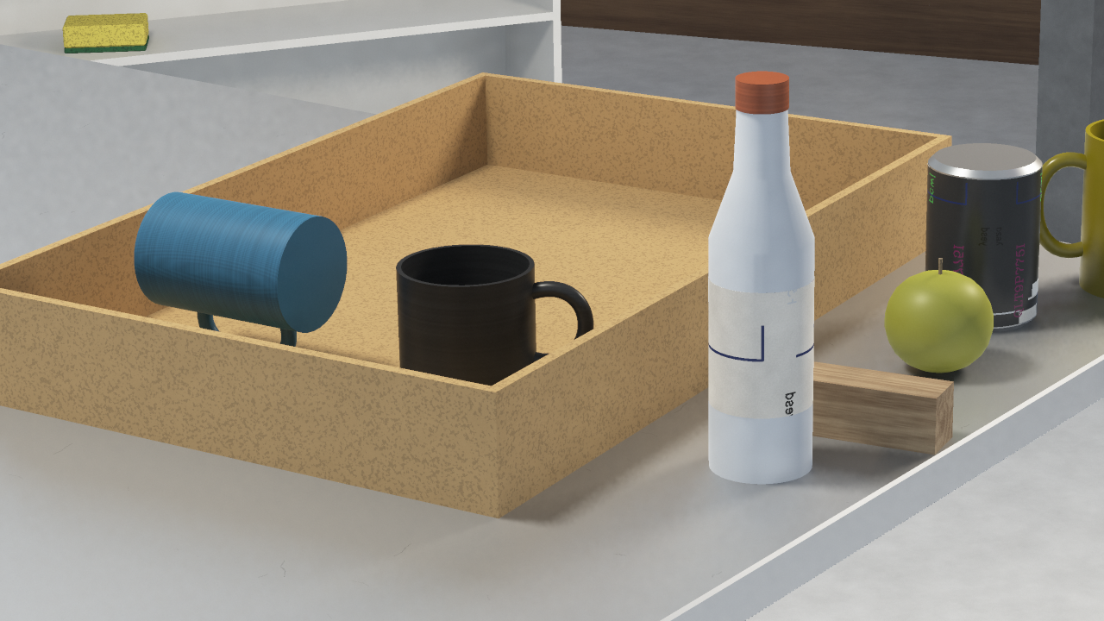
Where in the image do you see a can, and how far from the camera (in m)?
[987,223], 1.876 m

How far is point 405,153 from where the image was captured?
219.5 centimetres

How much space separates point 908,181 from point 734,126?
18.3 centimetres

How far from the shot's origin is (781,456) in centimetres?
166.1

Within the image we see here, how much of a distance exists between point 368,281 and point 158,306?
14.9 cm

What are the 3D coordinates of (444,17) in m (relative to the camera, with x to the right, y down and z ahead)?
(-0.127, -0.345, 3.435)

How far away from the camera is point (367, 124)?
2.146 m

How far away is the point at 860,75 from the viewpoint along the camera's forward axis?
5.405m

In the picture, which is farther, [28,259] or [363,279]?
[363,279]

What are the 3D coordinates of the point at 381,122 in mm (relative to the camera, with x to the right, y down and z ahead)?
(-126, -139, 2161)

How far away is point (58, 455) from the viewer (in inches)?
67.99

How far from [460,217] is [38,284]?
40.1 cm

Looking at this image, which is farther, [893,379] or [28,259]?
[28,259]

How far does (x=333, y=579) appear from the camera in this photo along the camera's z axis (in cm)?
155.0

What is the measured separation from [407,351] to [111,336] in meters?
0.180

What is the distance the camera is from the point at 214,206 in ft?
5.973

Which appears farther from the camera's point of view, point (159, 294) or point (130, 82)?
point (130, 82)

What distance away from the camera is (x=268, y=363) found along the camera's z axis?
168.2cm
